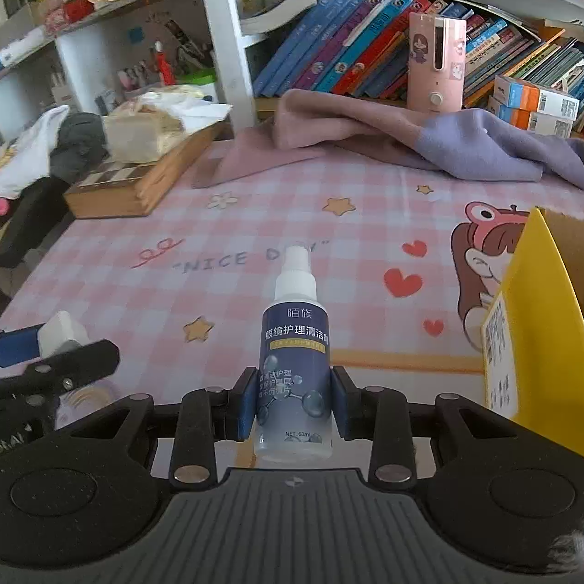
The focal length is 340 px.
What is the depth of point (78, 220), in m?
0.43
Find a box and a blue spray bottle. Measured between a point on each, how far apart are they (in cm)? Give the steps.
Box: at (543, 317), depth ~ 14.2 cm
Blue spray bottle: at (294, 355), depth ~ 13.0 cm
Difference across the image ~ 12.9 cm
Depth difference = 14.2 - 13.0 = 1.2 cm
Straight-line distance = sqrt(difference across the image**2 + depth difference**2) = sqrt(12.9**2 + 1.2**2) = 13.0 cm
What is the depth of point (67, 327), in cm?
15.7
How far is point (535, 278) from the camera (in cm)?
15.6
